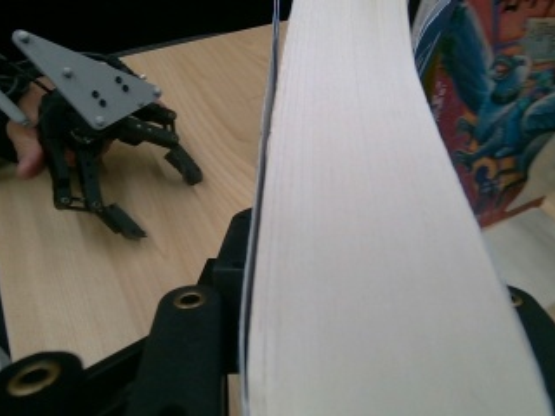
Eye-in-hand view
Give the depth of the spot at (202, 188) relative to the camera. Approximately 15.0 inches.
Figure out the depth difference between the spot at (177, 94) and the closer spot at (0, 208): I'd say 4.5 inches.
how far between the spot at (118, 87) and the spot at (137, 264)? I'd say 5.7 inches.
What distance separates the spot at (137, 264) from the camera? Looks like 12.9 inches.
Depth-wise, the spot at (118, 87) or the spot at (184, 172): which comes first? The spot at (118, 87), it seems.
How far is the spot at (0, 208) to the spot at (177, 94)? Around 8.8 inches.
